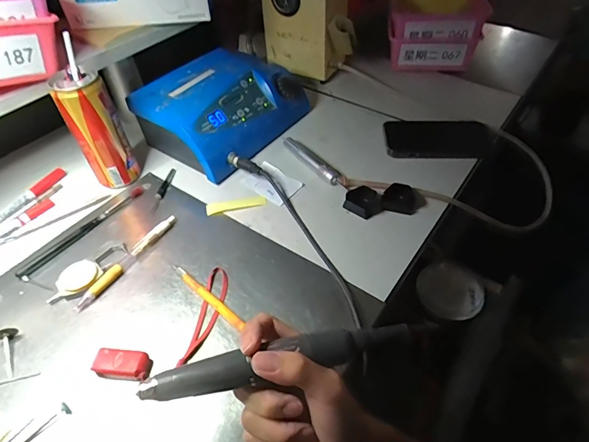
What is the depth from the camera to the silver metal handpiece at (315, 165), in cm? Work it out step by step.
Edge pixels: (283, 138), (346, 187)
Physical size across the view: about 11.0 cm
Apparent size = sqrt((346 - 283)^2 + (187 - 138)^2) = 80 px
Focal length: about 380 px
Depth = focal length * physical size / apparent size = 380 * 11.0 / 80 = 52.2 cm
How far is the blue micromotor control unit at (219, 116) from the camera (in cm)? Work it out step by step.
Edge pixels: (168, 155), (280, 65)
Physical size across the view: about 21.2 cm
Apparent size = sqrt((280 - 168)^2 + (155 - 65)^2) = 144 px
Depth = focal length * physical size / apparent size = 380 * 21.2 / 144 = 55.9 cm
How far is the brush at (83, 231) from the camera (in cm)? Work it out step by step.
Edge pixels: (19, 279), (142, 185)
Physical size across the view: about 18.7 cm
Apparent size = sqrt((142 - 19)^2 + (279 - 185)^2) = 155 px
Depth = focal length * physical size / apparent size = 380 * 18.7 / 155 = 45.8 cm
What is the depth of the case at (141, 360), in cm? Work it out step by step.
Edge pixels: (94, 372), (228, 278)
Physical size across the view: about 15.4 cm
Apparent size = sqrt((228 - 94)^2 + (372 - 278)^2) = 164 px
Depth = focal length * physical size / apparent size = 380 * 15.4 / 164 = 35.7 cm
